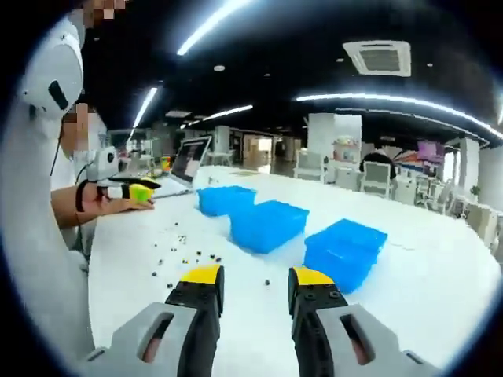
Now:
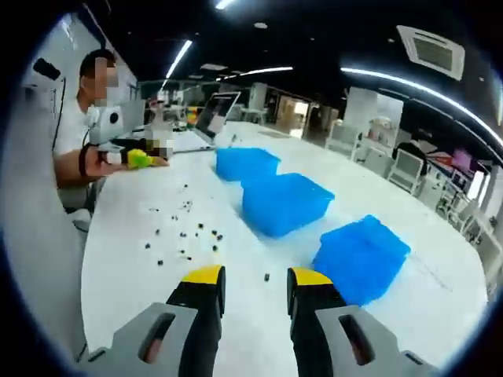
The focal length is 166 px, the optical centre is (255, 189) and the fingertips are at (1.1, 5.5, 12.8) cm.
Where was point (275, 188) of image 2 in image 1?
[257, 215]
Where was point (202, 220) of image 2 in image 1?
[199, 249]
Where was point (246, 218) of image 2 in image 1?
[237, 242]
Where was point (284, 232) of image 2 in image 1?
[272, 247]
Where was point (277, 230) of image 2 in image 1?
[266, 247]
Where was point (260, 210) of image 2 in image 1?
[248, 233]
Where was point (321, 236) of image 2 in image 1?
[305, 240]
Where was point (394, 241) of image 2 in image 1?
[370, 234]
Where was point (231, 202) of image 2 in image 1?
[221, 231]
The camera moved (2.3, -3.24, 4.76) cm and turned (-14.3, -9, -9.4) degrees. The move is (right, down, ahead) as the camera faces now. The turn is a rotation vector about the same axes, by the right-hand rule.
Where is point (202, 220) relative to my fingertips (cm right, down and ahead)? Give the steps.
In image 1: (199, 249)
Lens distortion: too large to triangulate
Depth ≈ 28.2 cm
Right of the camera ≈ -9.4 cm
Down from the camera ≈ 5.5 cm
From the fingertips = (right, down, depth) − fingertips = (-9.4, 5.5, 28.2) − (1.1, 5.5, 12.8) = (-10.5, 0.0, 15.4) cm
Between the fingers? no
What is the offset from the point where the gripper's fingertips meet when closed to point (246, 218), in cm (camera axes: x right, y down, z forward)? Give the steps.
In image 1: (237, 242)
Lens distortion: too large to triangulate
Depth ≈ 30.7 cm
Right of the camera = (x − centre x) × depth / focal length = (246 − 255) × 30.7 / 166 = -1.7 cm
Down from the camera = (y − centre y) × depth / focal length = (218 − 189) × 30.7 / 166 = 5.4 cm
From the fingertips = (right, down, depth) − fingertips = (-1.7, 5.4, 30.7) − (1.1, 5.5, 12.8) = (-2.8, -0.1, 17.9) cm
Between the fingers? no
